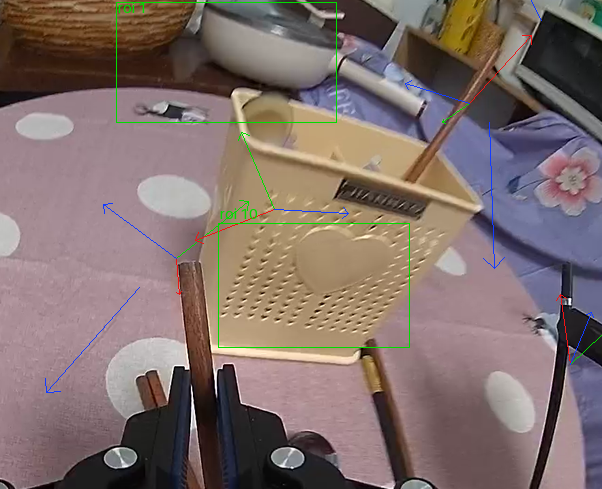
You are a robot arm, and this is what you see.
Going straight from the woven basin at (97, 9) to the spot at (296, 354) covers 59.4 centimeters.
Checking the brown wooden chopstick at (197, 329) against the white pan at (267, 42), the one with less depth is the brown wooden chopstick.
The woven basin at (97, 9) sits 53.0 centimeters from the camera.
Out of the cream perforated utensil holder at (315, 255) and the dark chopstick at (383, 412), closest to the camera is the cream perforated utensil holder.
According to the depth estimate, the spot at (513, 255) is 73.3 centimeters from the camera.
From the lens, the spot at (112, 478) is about 6.4 centimeters away.
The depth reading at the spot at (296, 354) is 29.2 centimeters.
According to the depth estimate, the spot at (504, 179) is 81.0 centimeters from the camera.
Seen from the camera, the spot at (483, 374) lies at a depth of 36.3 centimeters.
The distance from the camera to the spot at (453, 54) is 105.3 centimeters.
